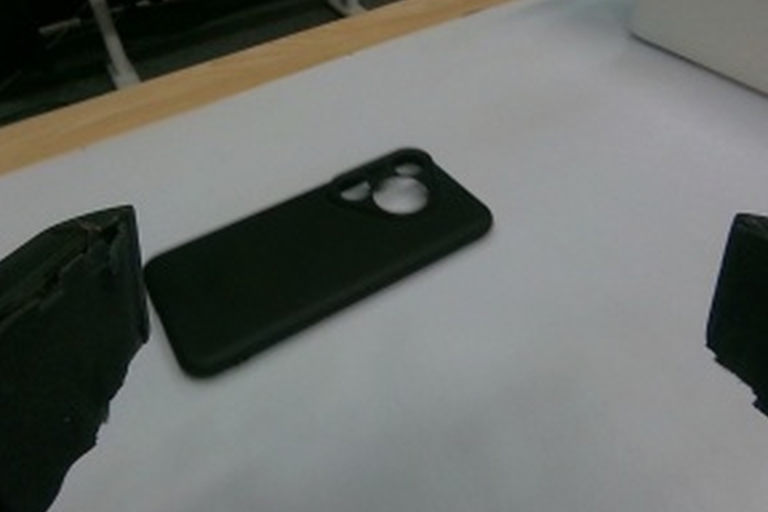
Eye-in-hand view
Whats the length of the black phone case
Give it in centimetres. around 15.9 cm
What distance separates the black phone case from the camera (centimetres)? around 26.5 cm
